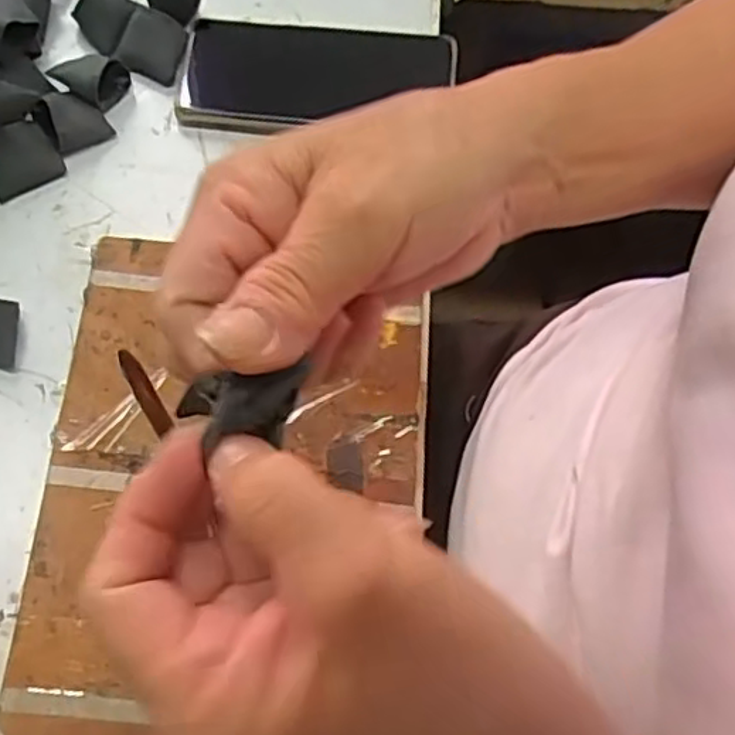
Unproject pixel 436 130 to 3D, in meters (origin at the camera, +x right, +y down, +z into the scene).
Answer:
(0.016, -0.059, 0.209)

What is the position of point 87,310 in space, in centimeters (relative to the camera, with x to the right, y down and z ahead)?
(-15.0, -3.0, 42.1)

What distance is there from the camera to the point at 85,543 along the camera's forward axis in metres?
0.38

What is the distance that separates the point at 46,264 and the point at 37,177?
2.15 inches

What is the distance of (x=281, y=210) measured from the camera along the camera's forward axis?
0.673 ft

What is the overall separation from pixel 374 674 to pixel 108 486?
0.26m

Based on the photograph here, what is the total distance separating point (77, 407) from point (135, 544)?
24.6 centimetres

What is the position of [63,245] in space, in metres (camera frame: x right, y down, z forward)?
(-0.173, -0.069, 0.443)

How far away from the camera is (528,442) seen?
397 mm

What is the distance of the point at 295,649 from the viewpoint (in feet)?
0.55

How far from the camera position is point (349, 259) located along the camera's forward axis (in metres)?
0.20

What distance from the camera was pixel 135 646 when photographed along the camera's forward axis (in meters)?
0.17

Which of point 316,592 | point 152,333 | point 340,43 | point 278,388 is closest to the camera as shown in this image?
point 316,592

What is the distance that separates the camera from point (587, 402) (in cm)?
37.4

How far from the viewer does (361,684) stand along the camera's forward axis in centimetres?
16.4

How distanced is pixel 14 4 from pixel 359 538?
42.7 centimetres

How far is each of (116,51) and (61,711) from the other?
37.7 centimetres

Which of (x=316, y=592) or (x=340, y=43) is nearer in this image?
(x=316, y=592)

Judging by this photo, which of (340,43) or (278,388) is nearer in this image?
(278,388)

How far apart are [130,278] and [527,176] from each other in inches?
10.07

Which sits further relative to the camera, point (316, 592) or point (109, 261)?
point (109, 261)

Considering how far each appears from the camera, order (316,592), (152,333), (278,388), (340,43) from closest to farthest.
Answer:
(316,592) < (278,388) < (152,333) < (340,43)

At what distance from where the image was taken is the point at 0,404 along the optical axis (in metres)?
0.41
